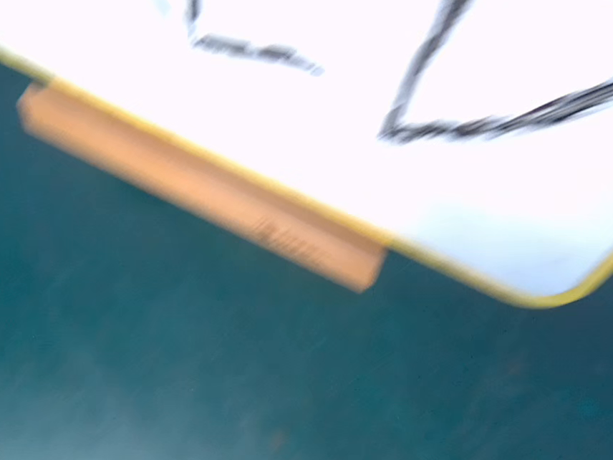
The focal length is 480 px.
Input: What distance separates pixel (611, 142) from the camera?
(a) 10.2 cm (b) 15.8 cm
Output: (b) 15.8 cm
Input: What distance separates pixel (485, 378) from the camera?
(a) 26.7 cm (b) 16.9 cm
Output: (a) 26.7 cm
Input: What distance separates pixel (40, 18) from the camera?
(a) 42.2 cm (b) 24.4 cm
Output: (b) 24.4 cm
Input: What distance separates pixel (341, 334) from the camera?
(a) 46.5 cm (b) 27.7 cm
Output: (b) 27.7 cm
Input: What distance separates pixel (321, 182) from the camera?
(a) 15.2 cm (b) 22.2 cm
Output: (b) 22.2 cm
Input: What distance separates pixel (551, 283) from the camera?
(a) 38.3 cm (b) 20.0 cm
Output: (b) 20.0 cm
